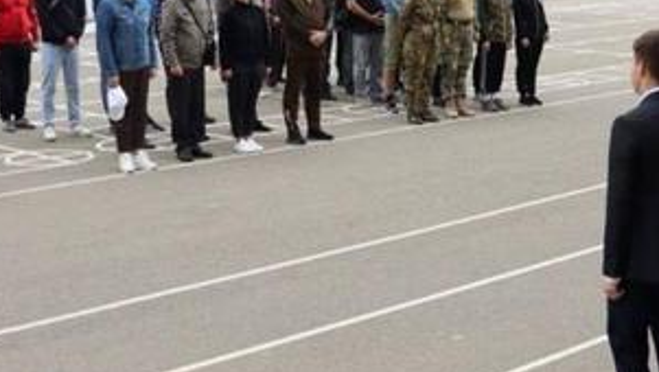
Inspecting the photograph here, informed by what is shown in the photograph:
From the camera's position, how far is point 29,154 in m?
15.5

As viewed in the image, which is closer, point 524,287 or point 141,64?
point 524,287

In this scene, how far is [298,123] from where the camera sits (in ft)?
54.5

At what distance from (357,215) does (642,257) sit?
6.07m

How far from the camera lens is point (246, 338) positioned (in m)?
8.77

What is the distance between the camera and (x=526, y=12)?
58.2 ft

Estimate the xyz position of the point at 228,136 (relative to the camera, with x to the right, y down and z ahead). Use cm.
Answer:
(-108, -53, 1644)

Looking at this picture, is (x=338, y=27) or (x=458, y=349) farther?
(x=338, y=27)

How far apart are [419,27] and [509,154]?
8.46 feet

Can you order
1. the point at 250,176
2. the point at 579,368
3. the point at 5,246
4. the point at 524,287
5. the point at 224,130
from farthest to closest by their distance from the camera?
1. the point at 224,130
2. the point at 250,176
3. the point at 5,246
4. the point at 524,287
5. the point at 579,368

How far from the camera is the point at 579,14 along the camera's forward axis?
30318 mm

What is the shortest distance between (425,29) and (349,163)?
2.91 m

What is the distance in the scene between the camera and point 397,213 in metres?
12.1

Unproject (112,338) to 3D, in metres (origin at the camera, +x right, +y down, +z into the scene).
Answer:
(-1.23, 0.86, 8.88)

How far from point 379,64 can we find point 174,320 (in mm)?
9780

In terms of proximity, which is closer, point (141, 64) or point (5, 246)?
point (5, 246)

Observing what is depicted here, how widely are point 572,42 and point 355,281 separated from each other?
15.9 meters

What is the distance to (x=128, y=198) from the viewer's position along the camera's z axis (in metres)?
13.1

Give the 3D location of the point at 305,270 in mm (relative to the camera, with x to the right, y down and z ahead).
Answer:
(-157, 567, 10310)

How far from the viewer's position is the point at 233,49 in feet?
49.9

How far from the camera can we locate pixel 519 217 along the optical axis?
1181cm

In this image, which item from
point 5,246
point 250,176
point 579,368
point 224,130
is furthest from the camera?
point 224,130

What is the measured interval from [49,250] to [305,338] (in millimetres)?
3130
